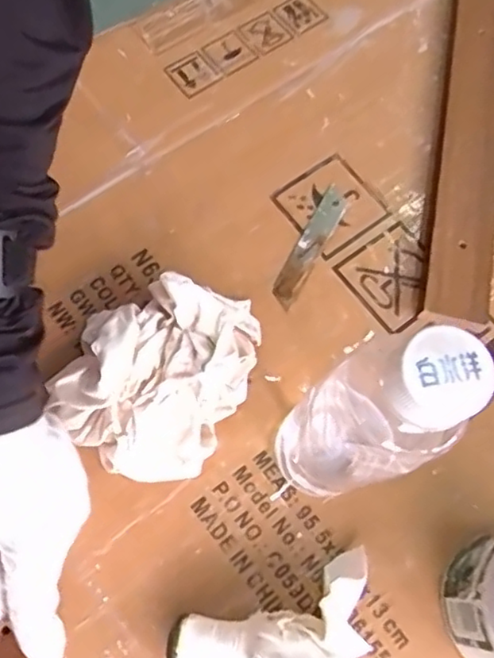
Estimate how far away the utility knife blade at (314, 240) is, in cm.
42.5
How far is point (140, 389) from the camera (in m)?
0.336
